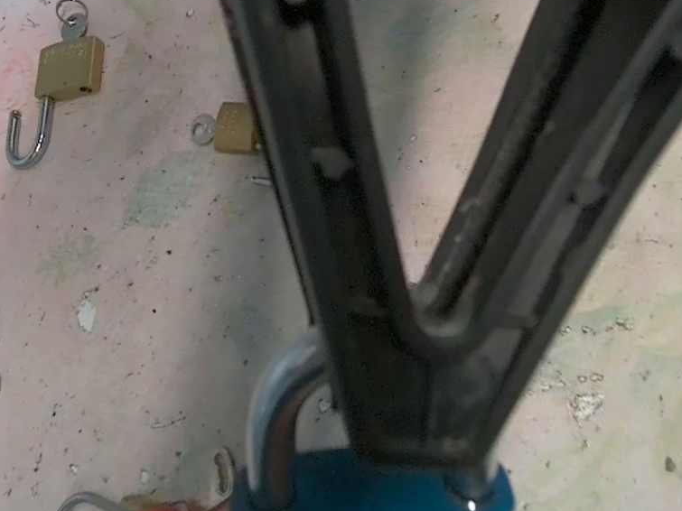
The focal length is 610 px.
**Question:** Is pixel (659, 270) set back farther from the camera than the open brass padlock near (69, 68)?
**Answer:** No

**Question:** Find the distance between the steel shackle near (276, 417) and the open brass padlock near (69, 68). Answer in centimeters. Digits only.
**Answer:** 29.3

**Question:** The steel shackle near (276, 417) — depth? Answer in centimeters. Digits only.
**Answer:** 7.5

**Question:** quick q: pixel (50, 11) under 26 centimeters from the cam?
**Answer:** No

